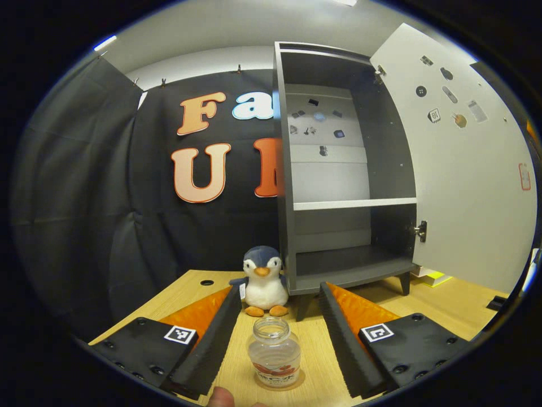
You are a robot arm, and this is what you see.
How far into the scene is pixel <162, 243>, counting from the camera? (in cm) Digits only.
83.2

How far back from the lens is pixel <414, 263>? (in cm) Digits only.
35.3

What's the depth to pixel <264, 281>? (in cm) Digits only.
43.6

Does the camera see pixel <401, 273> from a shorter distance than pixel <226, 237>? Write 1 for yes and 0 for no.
1

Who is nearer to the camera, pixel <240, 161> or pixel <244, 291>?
pixel <244, 291>

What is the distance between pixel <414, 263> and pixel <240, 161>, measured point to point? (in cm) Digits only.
83.2

